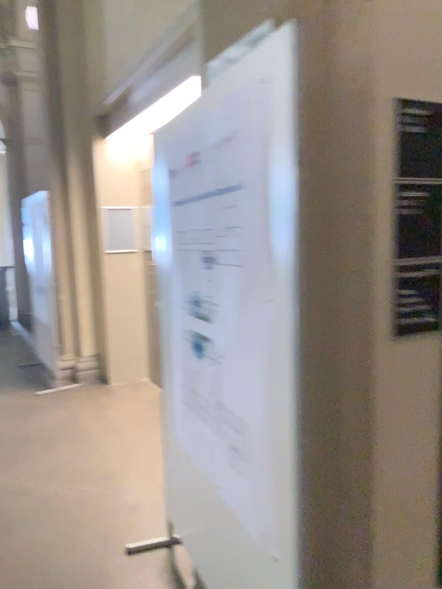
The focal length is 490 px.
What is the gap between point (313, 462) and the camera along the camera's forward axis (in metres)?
1.56

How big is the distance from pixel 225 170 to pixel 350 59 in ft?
1.46

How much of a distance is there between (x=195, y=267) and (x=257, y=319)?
502mm

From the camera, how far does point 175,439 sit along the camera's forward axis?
84.2 inches

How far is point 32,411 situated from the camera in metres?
4.25

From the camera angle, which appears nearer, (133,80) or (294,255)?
(294,255)

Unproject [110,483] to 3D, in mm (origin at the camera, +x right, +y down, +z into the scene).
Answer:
(-672, 1150, 2961)

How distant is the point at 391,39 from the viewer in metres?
1.27

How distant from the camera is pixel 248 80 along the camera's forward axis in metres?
1.26

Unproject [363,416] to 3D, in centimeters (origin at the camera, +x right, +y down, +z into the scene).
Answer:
(41, 36, 142)

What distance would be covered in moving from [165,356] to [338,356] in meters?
0.99

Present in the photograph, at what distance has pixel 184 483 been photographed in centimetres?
208

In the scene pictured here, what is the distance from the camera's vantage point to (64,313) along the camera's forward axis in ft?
16.2

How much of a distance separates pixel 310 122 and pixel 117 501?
2.30 meters

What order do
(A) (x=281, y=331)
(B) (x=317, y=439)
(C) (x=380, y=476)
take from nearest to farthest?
(A) (x=281, y=331) → (C) (x=380, y=476) → (B) (x=317, y=439)

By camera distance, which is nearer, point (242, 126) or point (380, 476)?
point (242, 126)

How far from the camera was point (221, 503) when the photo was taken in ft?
5.46

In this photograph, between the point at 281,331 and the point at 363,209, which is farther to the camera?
the point at 363,209

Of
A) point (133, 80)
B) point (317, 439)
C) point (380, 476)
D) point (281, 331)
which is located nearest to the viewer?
point (281, 331)

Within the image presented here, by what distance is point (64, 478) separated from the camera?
3.04 meters

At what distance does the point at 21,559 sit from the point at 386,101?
2435 millimetres

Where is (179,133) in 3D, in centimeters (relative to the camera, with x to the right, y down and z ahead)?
(-16, -59, 180)

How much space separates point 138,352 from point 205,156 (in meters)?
3.65
